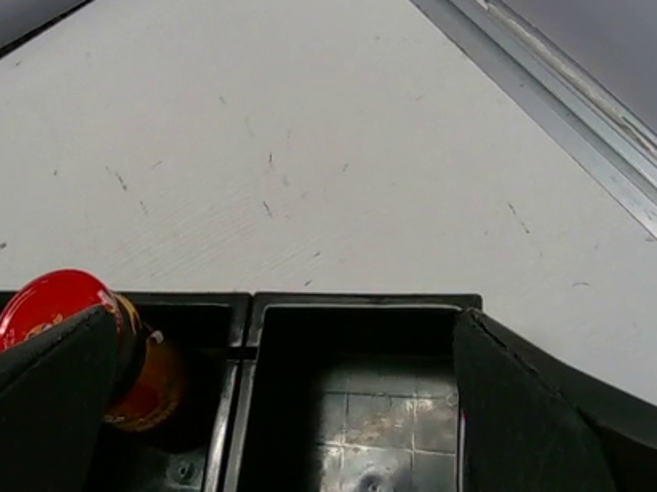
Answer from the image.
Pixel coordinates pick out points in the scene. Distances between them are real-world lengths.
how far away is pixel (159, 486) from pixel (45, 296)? approx 0.155 m
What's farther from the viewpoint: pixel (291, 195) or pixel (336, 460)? That would be pixel (291, 195).
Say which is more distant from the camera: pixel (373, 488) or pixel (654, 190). I think pixel (654, 190).
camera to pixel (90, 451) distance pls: About 0.131 m.
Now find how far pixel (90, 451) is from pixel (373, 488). 0.255 m
